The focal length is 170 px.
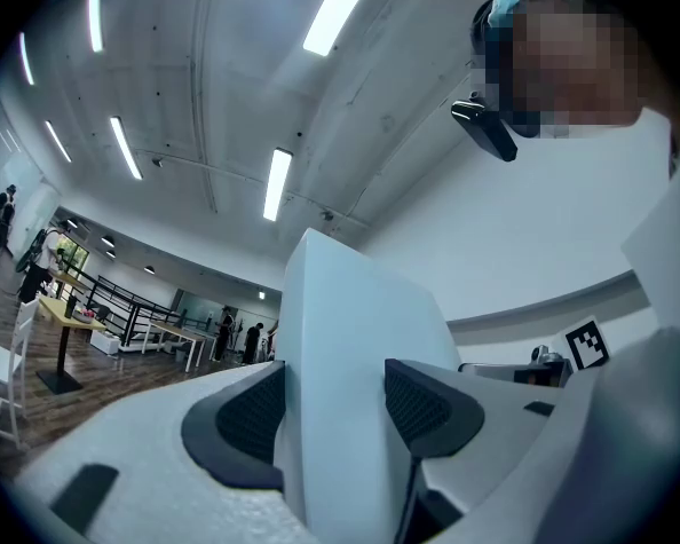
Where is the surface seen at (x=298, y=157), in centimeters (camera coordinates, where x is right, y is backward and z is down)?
(-56.0, -208.9, -157.1)

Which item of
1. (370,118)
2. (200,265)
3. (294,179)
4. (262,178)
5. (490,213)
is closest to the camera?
(490,213)

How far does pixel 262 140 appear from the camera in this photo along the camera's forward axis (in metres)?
1.87

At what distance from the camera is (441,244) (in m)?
1.30

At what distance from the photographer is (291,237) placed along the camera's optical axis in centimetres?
361.6

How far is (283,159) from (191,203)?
10.109 ft

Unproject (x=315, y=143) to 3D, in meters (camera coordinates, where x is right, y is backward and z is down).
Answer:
(-0.274, -1.734, -1.488)

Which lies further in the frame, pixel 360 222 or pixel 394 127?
pixel 360 222

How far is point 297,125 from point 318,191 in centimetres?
98.7

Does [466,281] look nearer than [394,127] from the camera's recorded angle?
Yes

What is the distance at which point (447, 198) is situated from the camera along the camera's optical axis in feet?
4.46

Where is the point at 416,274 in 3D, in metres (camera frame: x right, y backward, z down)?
(0.674, -1.471, 0.019)

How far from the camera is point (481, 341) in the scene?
2.929ft

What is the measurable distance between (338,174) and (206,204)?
3053 mm

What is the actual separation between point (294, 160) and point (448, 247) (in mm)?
2195

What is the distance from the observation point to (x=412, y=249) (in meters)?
1.61

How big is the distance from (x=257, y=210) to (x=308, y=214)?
1.08 m

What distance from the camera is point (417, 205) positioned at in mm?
1737

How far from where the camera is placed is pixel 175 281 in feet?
14.96

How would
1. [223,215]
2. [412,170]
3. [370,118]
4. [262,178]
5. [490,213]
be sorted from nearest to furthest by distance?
[490,213]
[370,118]
[412,170]
[262,178]
[223,215]

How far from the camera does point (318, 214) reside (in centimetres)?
288.5

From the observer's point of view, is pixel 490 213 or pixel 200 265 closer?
pixel 490 213

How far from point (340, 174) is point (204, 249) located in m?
2.93
